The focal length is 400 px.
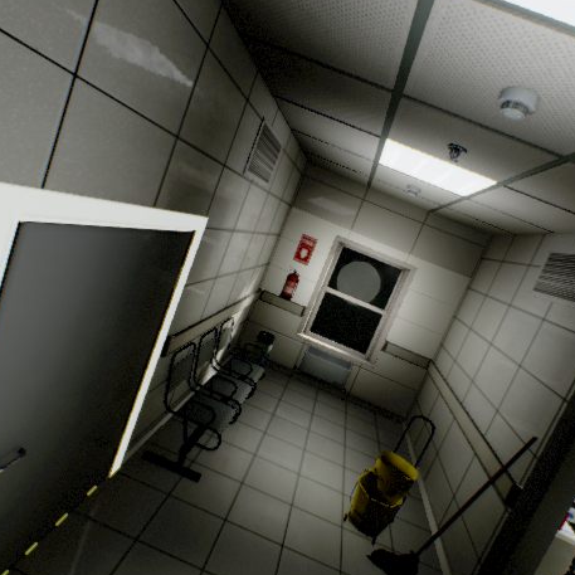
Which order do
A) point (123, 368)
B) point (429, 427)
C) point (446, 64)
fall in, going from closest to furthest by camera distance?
point (446, 64) < point (123, 368) < point (429, 427)

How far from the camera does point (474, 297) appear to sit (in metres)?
5.57

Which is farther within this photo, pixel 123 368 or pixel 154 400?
pixel 154 400

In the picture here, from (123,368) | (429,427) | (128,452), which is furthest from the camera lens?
(429,427)

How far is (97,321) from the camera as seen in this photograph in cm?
217

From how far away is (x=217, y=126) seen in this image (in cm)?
263

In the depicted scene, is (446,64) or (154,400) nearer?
(446,64)

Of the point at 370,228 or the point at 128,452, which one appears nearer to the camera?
the point at 128,452

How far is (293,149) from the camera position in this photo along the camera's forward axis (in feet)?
16.1

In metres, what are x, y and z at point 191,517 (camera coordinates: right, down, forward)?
(-0.73, 1.79, 3.17)

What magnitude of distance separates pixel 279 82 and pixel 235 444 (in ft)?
11.4

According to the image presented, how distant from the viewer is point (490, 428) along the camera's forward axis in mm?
3763

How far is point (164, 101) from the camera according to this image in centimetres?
197

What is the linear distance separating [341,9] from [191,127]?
3.43ft

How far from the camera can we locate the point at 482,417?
157 inches

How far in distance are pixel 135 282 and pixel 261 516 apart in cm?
233

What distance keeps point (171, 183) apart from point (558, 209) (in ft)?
9.68

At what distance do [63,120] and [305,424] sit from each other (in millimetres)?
4625

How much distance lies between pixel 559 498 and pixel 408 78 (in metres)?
2.92

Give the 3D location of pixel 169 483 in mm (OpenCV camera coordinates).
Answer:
(-980, 1649, 3437)

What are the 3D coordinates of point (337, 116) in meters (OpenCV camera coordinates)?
(0.40, -1.34, 3.14)

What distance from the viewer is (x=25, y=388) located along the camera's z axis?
71.9 inches

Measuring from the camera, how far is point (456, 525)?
12.0 ft
